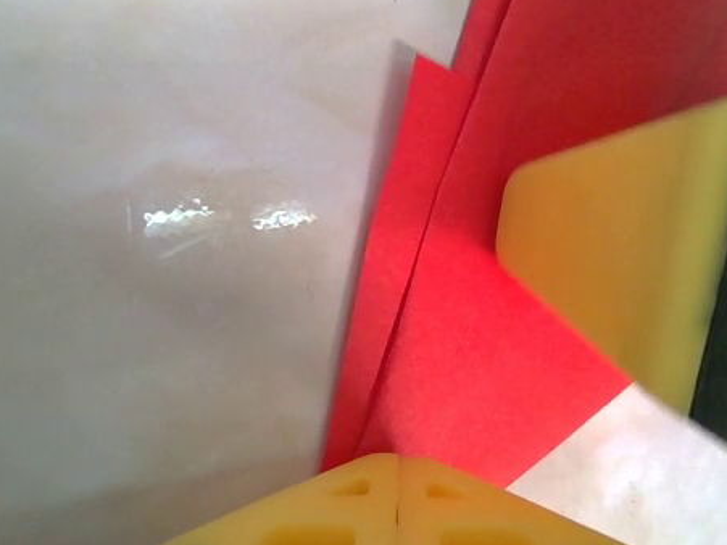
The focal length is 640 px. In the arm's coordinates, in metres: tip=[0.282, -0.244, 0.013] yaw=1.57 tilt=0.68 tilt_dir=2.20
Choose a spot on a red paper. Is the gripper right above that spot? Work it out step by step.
Red paper: pixel (616, 26)
Spot straight below the gripper: (389, 481)
Gap right in the image: about 0.045 m
Gap up in the image: about 0.074 m
Image right, in the arm's axes = (cos(yaw), sin(yaw)) = (cos(1.57), sin(1.57)) = (0.001, 1.000)
Image up, in the arm's axes = (-sin(yaw), cos(yaw)) = (-1.000, 0.001)
Move = gap right * image right + gap up * image up = 0.045 * (0.001, 1.000) + 0.074 * (-1.000, 0.001) = (-0.074, 0.045) m
Goal = tip + move = (0.282, -0.244) + (-0.074, 0.045) = (0.208, -0.199) m
Length of the move = sqrt((-0.074)^2 + 0.045^2) = 0.087 m
Lined up (within 0.02 m)? 0.087 >= 0.02, so no
